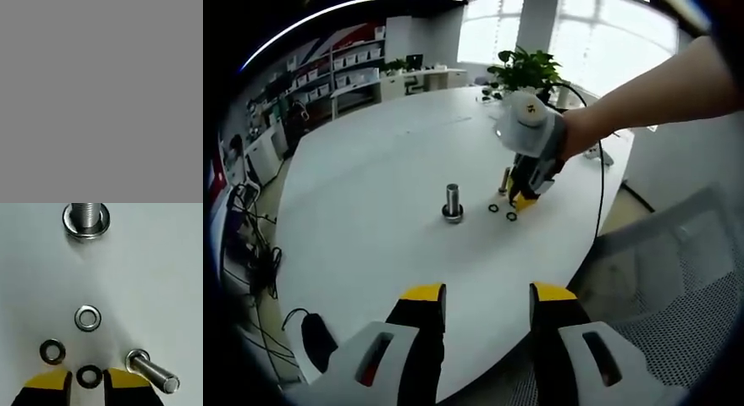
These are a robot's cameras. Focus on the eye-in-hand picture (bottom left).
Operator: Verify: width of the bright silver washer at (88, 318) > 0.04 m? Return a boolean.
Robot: False
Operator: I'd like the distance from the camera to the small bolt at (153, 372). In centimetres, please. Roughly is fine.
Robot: 8 cm.
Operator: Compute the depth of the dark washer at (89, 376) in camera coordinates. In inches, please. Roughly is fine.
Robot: 5 in.
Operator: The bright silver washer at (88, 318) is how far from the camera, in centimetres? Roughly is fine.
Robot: 13 cm.
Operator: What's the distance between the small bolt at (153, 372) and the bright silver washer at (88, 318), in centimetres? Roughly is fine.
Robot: 6 cm.
